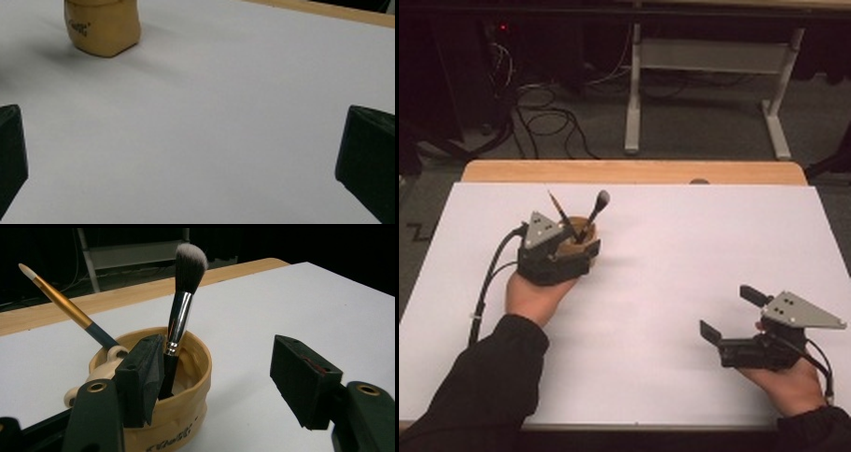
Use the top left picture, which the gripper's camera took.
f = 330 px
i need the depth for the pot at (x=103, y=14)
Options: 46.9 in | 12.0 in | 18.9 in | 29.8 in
12.0 in
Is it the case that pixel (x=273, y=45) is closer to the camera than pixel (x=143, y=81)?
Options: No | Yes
No
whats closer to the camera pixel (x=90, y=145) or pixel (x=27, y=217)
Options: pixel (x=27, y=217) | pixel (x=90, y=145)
pixel (x=27, y=217)
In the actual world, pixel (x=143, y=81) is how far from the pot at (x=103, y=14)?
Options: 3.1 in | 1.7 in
3.1 in
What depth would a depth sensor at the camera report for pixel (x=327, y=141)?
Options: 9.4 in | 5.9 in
9.4 in
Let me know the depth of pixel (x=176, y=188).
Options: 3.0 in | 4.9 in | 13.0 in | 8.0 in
8.0 in
